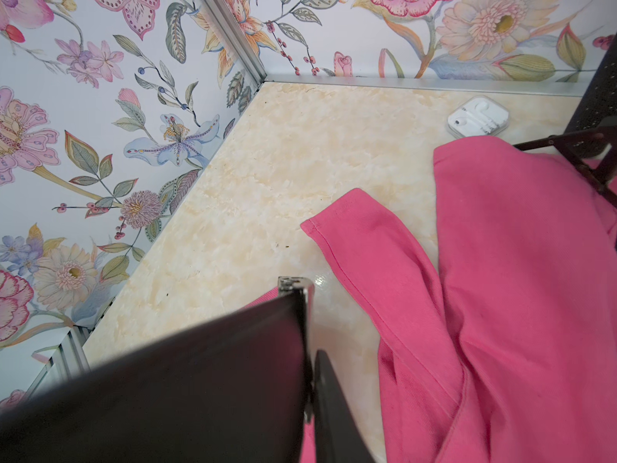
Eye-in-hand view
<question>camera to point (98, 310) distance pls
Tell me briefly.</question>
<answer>The depth is 60.9 cm.</answer>
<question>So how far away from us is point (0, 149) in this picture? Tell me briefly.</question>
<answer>Looks like 40.8 cm.</answer>
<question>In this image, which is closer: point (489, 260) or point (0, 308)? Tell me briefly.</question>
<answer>Should be point (489, 260).</answer>
